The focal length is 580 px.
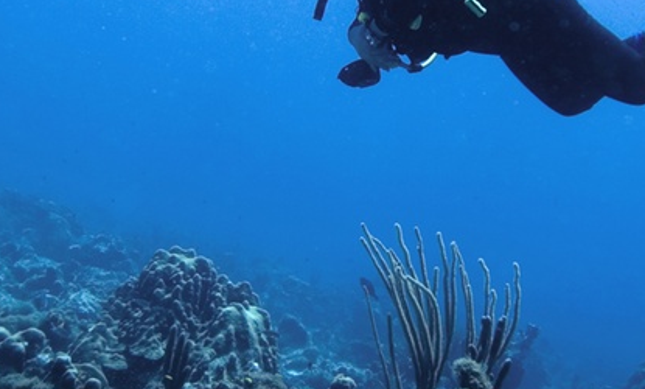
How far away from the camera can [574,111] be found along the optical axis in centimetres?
517

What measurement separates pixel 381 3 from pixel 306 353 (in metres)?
14.3

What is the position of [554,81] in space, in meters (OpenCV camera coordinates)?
(2.08, -1.02, 4.98)

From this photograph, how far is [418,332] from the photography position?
5552 mm

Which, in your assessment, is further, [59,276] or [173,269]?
[59,276]

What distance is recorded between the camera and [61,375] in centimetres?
574

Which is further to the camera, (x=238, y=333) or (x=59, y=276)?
(x=59, y=276)

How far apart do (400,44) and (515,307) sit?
9.13 feet

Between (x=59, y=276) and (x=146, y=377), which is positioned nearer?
(x=146, y=377)

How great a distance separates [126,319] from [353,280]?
34.4 meters

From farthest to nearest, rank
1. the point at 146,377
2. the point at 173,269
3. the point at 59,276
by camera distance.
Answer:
the point at 59,276
the point at 173,269
the point at 146,377

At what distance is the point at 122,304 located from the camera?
911 cm

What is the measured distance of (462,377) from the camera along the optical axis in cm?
458

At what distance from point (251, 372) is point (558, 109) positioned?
4.24 metres

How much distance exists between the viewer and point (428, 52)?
5093 mm

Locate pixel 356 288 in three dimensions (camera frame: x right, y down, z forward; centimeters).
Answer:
(228, 562, 3657)

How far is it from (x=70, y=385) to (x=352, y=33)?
4174 mm

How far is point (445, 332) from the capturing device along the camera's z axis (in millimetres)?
5504

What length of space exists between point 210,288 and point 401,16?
19.7 feet

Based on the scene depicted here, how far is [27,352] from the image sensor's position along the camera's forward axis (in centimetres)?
739

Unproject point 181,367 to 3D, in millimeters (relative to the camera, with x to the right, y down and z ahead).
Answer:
(-1540, 1882, 6777)

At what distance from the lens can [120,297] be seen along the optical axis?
31.3ft

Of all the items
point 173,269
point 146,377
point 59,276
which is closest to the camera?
point 146,377
